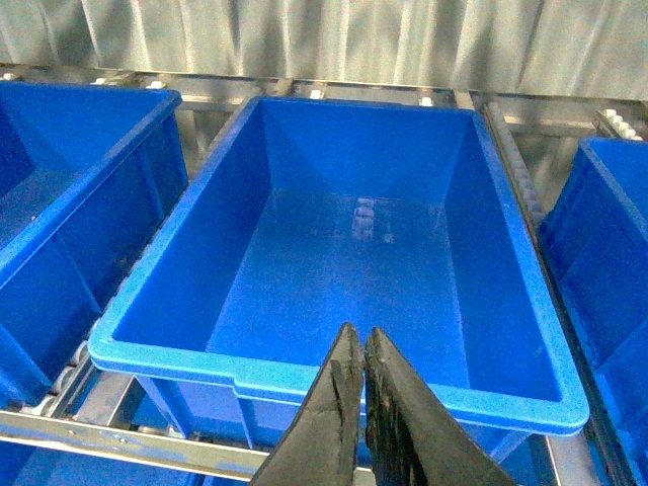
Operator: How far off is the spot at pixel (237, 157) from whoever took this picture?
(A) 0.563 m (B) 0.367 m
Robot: (A)
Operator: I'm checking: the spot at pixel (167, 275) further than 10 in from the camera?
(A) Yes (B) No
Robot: (A)
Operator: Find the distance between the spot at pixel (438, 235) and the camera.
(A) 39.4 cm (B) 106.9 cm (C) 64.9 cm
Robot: (C)
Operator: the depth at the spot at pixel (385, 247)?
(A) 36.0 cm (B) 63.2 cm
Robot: (B)
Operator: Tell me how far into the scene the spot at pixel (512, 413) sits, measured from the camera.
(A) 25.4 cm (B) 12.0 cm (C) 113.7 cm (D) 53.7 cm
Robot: (A)
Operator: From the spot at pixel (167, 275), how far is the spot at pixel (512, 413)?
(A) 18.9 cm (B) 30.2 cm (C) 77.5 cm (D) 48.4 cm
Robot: (B)
